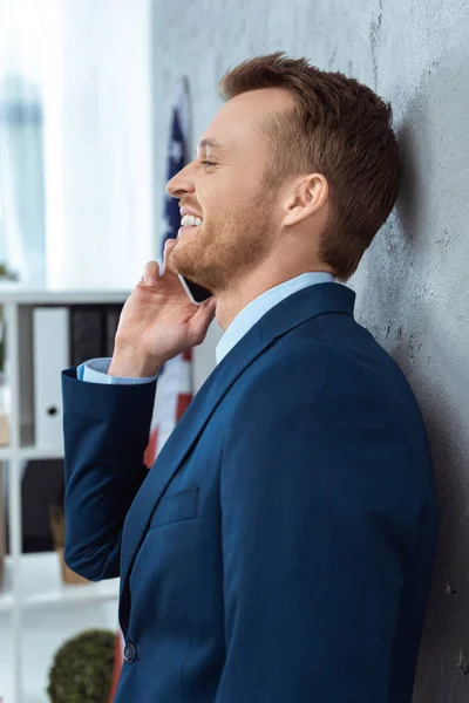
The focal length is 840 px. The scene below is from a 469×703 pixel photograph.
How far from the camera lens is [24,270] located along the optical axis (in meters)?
4.92

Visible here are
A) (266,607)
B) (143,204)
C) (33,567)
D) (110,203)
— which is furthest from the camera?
(110,203)

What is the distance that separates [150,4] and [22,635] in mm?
2300

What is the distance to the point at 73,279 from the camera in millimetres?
4605

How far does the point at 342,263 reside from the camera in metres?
0.99

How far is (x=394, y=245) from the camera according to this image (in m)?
1.04

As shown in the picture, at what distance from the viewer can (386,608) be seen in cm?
73

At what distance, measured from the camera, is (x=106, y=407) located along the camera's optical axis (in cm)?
116

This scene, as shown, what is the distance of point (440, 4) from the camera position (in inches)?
34.7

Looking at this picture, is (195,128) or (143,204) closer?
(195,128)

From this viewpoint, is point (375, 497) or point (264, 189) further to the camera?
point (264, 189)

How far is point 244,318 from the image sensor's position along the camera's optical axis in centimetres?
99

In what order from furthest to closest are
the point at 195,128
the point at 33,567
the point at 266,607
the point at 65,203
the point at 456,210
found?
the point at 65,203 > the point at 33,567 > the point at 195,128 > the point at 456,210 > the point at 266,607

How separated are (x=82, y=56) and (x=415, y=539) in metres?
4.07

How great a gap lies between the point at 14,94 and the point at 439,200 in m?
4.43

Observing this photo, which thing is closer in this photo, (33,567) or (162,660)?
(162,660)

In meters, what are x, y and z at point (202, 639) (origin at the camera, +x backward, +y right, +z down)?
(-0.87, -0.03, 0.30)

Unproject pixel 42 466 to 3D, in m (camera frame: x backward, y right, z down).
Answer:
(-2.53, -0.57, 0.35)

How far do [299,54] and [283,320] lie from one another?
62 cm

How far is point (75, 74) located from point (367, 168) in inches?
154

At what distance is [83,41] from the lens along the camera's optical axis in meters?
4.36

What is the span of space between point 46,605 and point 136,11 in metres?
2.21

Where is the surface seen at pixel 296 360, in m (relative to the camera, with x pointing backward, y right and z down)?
(-0.81, 0.06, 0.01)
